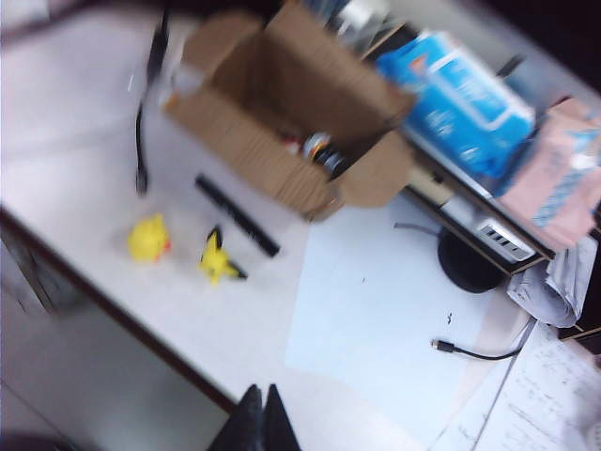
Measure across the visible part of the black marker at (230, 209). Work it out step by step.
Actual span ≈ 14.2 cm
Edge pixels: (197, 177), (276, 253)
Span in the image = √((276 - 197)² + (253 - 177)²) = 110 px
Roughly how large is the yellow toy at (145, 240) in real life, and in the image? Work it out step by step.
Actual span ≈ 4.6 cm
Edge pixels: (128, 247), (167, 233)
Span in the image = √((167 - 128)² + (247 - 233)²) = 41 px
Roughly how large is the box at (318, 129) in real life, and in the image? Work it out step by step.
Actual span ≈ 29.3 cm
Edge pixels: (197, 31), (396, 192)
Span in the image = √((396 - 197)² + (192 - 31)²) = 256 px
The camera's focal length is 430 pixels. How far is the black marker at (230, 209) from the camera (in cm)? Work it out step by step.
Distance from the camera = focal length · actual span / span in the image = 430 · 14.2 / 110 = 55.5 cm
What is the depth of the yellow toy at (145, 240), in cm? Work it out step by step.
Distance from the camera = focal length · actual span / span in the image = 430 · 4.6 / 41 = 48.2 cm
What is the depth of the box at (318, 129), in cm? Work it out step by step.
Distance from the camera = focal length · actual span / span in the image = 430 · 29.3 / 256 = 49.2 cm
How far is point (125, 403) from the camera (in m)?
1.05
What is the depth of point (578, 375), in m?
0.61
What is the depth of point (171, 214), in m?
0.52
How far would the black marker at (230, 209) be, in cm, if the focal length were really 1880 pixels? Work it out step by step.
Distance from the camera = focal length · actual span / span in the image = 1880 · 14.2 / 110 = 242.7 cm
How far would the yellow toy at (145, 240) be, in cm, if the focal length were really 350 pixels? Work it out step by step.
Distance from the camera = focal length · actual span / span in the image = 350 · 4.6 / 41 = 39.3 cm
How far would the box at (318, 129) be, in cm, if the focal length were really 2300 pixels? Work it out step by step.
Distance from the camera = focal length · actual span / span in the image = 2300 · 29.3 / 256 = 263.2 cm
